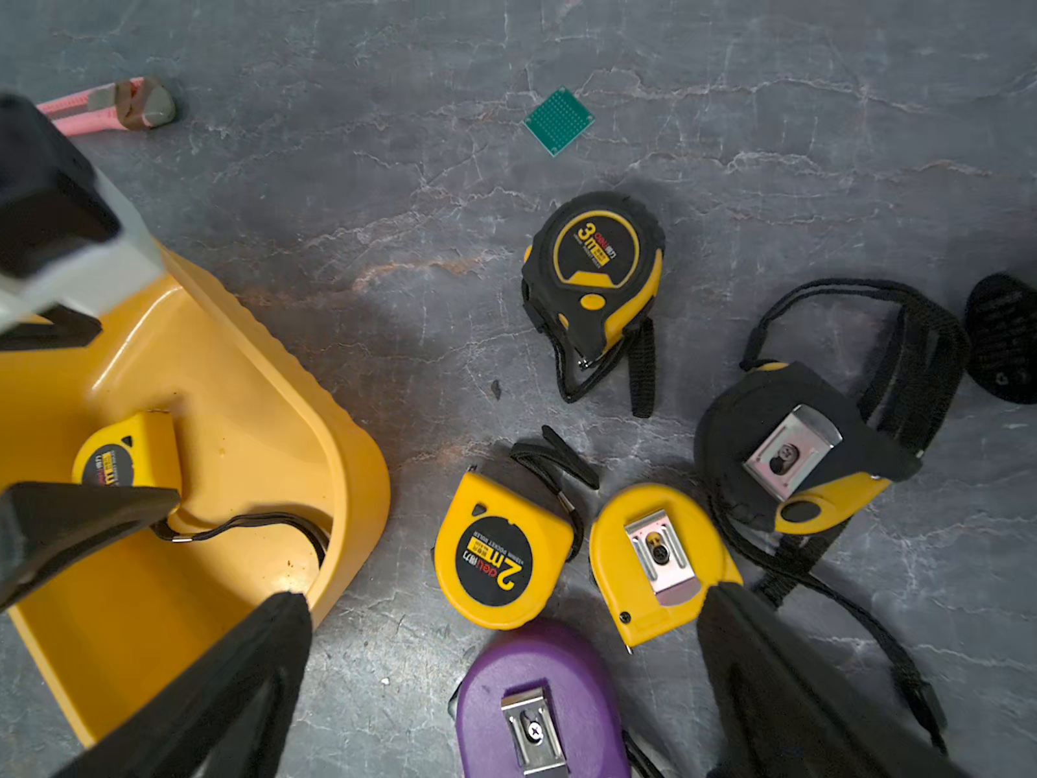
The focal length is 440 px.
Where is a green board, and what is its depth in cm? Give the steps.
Pixel: (559, 122)
Edge pixels: (537, 139), (579, 102)
Size in pixels = √((579 - 537)² + (139 - 102)²) = 56 px
Actual size ≈ 3.1 cm
Depth = focal length · actual size / size in pixels = 440 · 3.1 / 56 = 24.4 cm
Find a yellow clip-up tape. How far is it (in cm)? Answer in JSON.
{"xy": [659, 558], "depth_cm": 18.5}
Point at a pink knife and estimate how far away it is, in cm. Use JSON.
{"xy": [105, 102], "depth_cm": 32.3}
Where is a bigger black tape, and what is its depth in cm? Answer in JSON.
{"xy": [792, 457], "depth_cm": 17.0}
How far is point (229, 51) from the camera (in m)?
0.32
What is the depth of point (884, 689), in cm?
17.9
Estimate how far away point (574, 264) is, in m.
0.20
